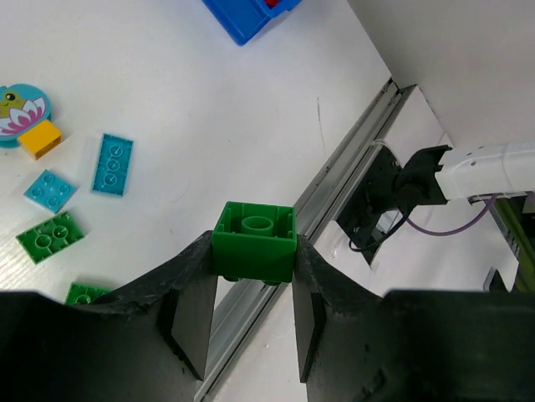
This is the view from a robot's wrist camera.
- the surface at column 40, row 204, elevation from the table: 1.7 cm.
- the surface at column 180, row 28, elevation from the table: 0.0 cm.
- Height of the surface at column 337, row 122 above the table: 0.0 cm.
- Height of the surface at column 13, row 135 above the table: 3.1 cm.
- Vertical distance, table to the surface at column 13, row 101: 3.1 cm.
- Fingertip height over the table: 26.7 cm.
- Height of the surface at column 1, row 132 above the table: 3.1 cm.
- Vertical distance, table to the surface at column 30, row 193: 1.7 cm.
